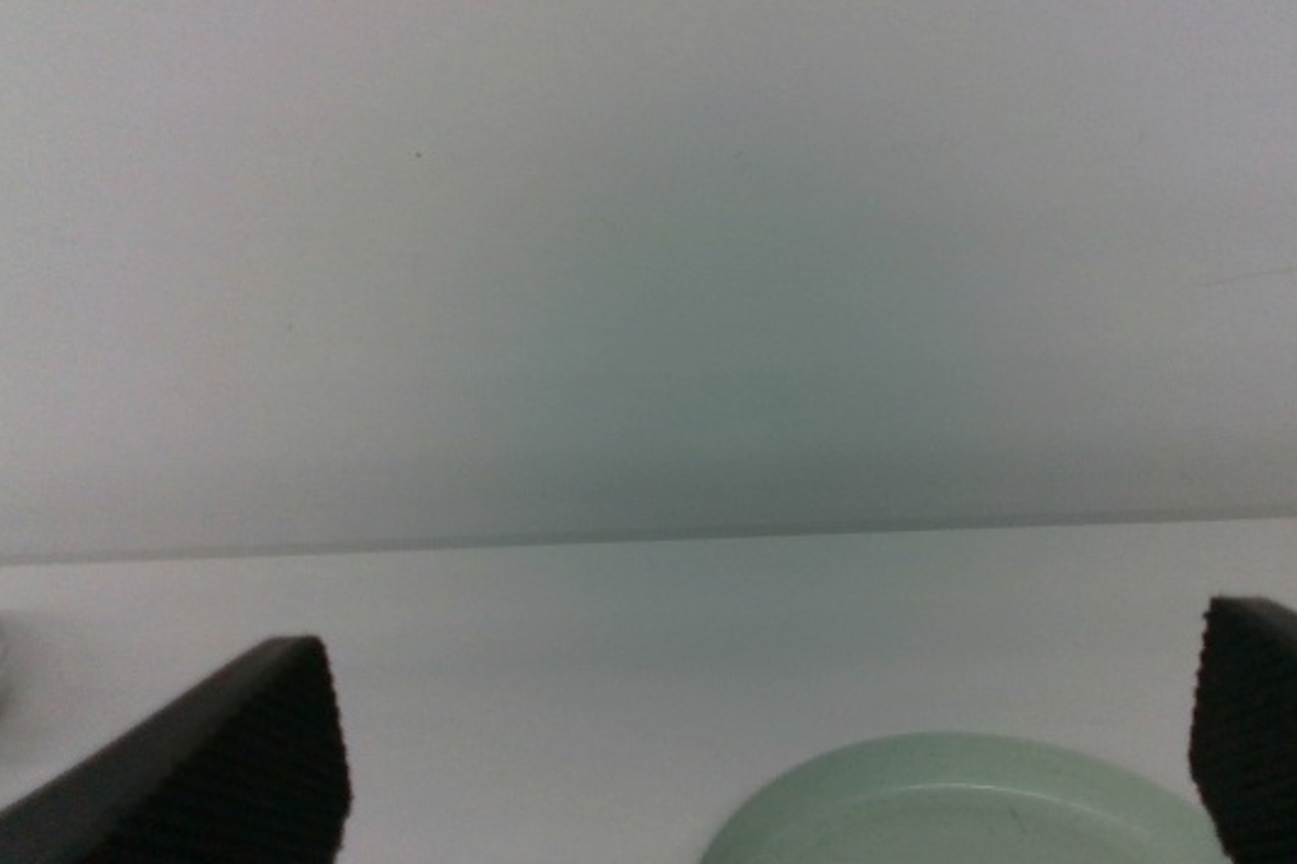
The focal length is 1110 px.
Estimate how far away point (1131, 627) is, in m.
0.524
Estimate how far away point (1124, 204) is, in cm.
62.1
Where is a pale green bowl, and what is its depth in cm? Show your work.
Position in the image: (977, 816)
Edge pixels: (745, 800), (1185, 800)
Span in the image = 1185 - 745 = 440 px
Real span ≈ 15.8 cm
Depth = focal length * real span / span in the image = 1110 * 15.8 / 440 = 39.9 cm
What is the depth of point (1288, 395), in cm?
67.1
